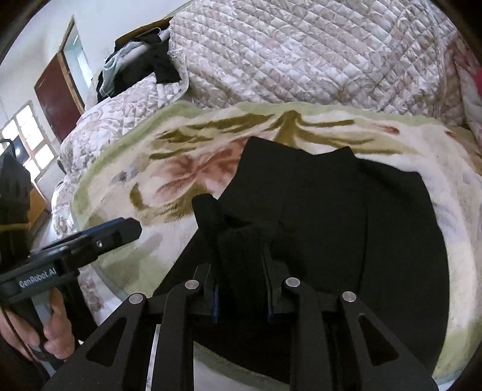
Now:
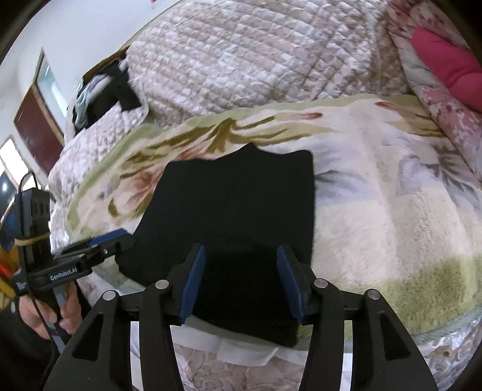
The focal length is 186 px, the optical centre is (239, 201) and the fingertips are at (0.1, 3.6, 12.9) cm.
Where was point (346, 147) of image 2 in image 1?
[435, 176]
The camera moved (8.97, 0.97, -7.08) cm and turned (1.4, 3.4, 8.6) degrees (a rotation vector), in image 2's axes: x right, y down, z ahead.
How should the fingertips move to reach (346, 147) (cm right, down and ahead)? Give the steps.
Same point in image 1: (435, 176)
Lens distortion: too large to triangulate
Estimated depth ≈ 22.2 cm
Right of the camera ≈ 15.1 cm
Down from the camera ≈ -7.7 cm
Offset = (right, down, depth) − fingertips = (15.1, -7.7, 22.2) − (0.1, 3.6, 12.9) = (15.0, -11.3, 9.3) cm
Between the fingers? no
